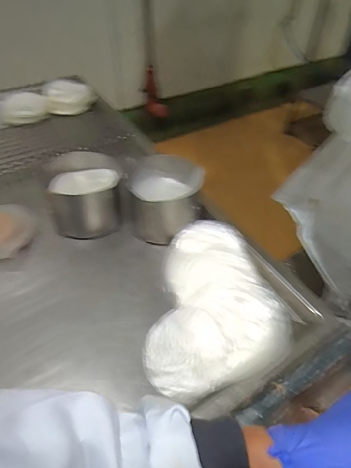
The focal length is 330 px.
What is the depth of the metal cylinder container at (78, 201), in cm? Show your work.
Edge pixels: (83, 151), (83, 240)
Actual span ≈ 17.5 cm
Span in the image = 240 − 151 = 89 px
Depth = focal length × actual span ÷ span in the image = 330 × 17.5 ÷ 89 = 64.9 cm
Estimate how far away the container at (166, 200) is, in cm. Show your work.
Edge pixels: (166, 154), (166, 245)
Actual span ≈ 18.1 cm
Span in the image = 245 − 154 = 91 px
Depth = focal length × actual span ÷ span in the image = 330 × 18.1 ÷ 91 = 65.6 cm
